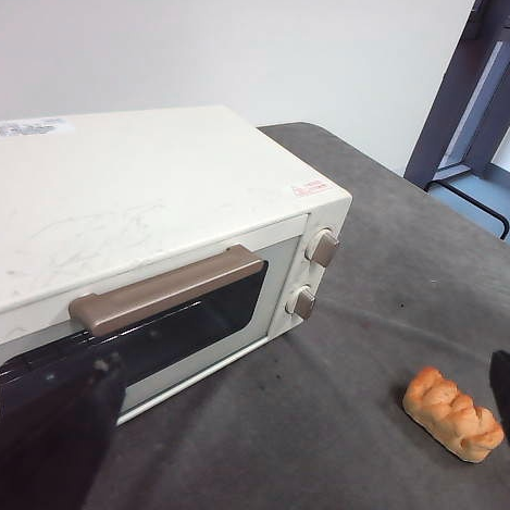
[request] Along the approach direction, how far must the gripper still advance to reach the golden bread? Spell it out.
[reply] Twelve inches
[request] The golden bread sideways from the fingers: how far? Spell it out.
[reply] Six inches to the right
